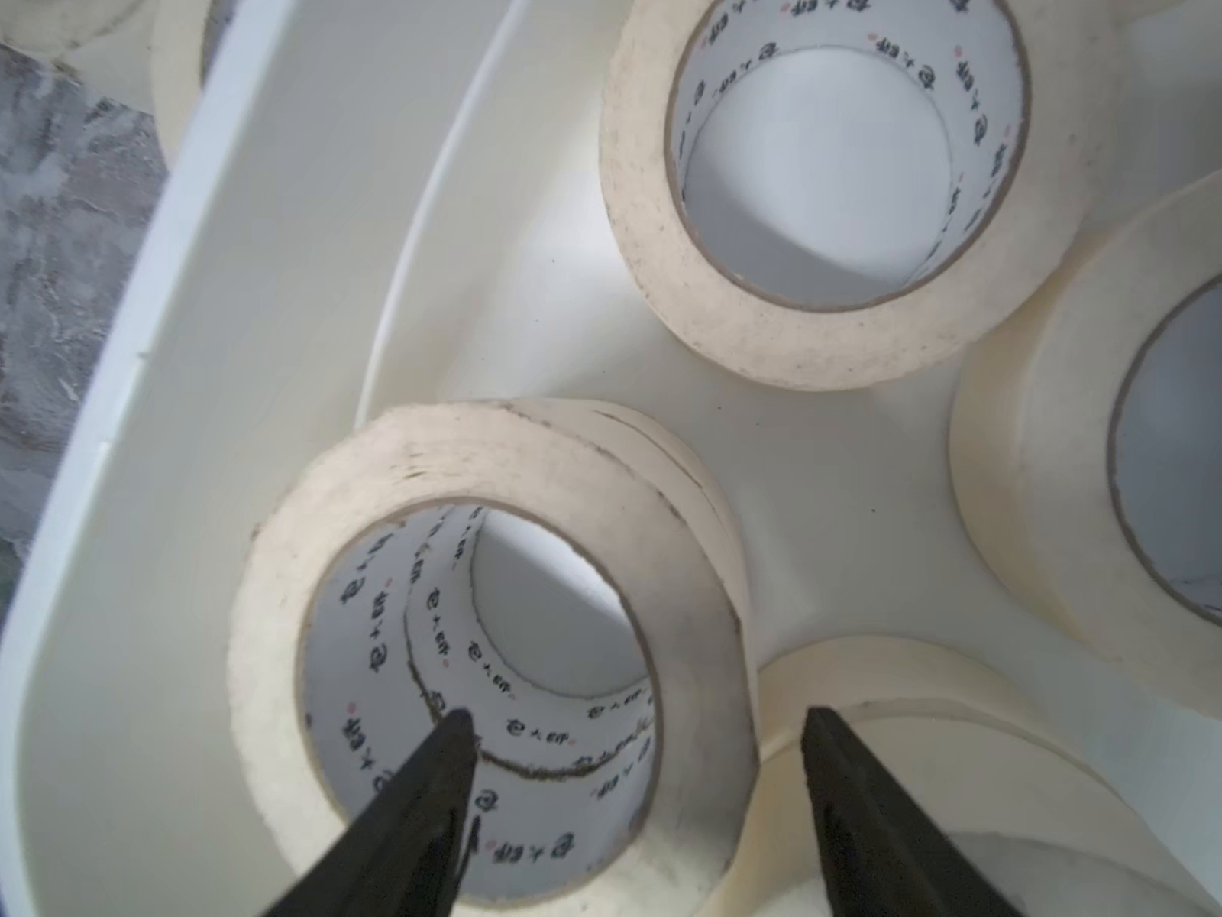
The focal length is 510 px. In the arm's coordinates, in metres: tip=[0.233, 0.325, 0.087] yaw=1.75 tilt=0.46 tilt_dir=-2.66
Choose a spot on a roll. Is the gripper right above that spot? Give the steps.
Roll: at (614, 778)
Spot straight below the gripper: (651, 727)
Error right in the picture ≈ -0.012 m
Error up in the picture ≈ -0.026 m
Picture right, in the arm's axes = (cos(yaw), sin(yaw)) = (cos(1.75), sin(1.75)) = (-0.178, 0.984)
Picture up, in the arm's axes = (-sin(yaw), cos(yaw)) = (-0.984, -0.178)
Move = error right × picture right + error up × picture up = -0.012 × (-0.178, 0.984) + (-0.026) × (-0.984, -0.178) = (0.028, -0.007) m
Goal = tip + move = (0.233, 0.325) + (0.028, -0.007) = (0.261, 0.318) m
Length of the move = √(0.028² + (-0.007)²) = 0.029 m
Lined up (within 0.02 m)? 0.029 ≥ 0.02, so no
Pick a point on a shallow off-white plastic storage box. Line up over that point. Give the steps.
Shallow off-white plastic storage box: at (379, 253)
Spot straight below the gripper: (651, 727)
Error right in the picture ≈ -0.074 m
Error up in the picture ≈ 0.096 m
Picture right, in the arm's axes = (cos(yaw), sin(yaw)) = (cos(1.75), sin(1.75)) = (-0.178, 0.984)
Picture up, in the arm's axes = (-sin(yaw), cos(yaw)) = (-0.984, -0.178)
Move = error right × picture right + error up × picture up = -0.074 × (-0.178, 0.984) + 0.096 × (-0.984, -0.178) = (-0.081, -0.090) m
Goal = tip + move = (0.233, 0.325) + (-0.081, -0.090) = (0.152, 0.235) m
Length of the move = √((-0.081)² + (-0.090)²) = 0.121 m
Already lined up (within 0.02 m)? 0.121 ≥ 0.02, so no
